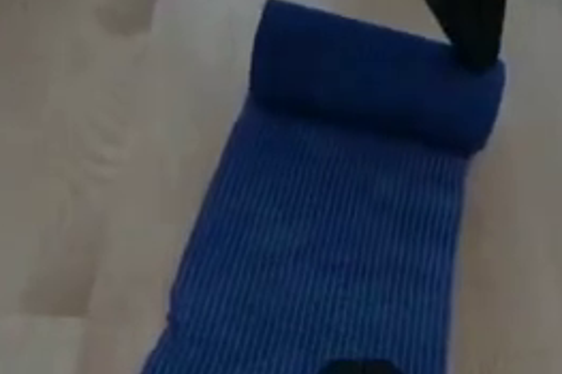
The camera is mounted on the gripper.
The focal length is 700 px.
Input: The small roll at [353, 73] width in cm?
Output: 4.0 cm
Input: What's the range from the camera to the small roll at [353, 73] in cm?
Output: 28.5 cm
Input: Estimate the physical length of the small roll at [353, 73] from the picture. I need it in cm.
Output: 10.3 cm
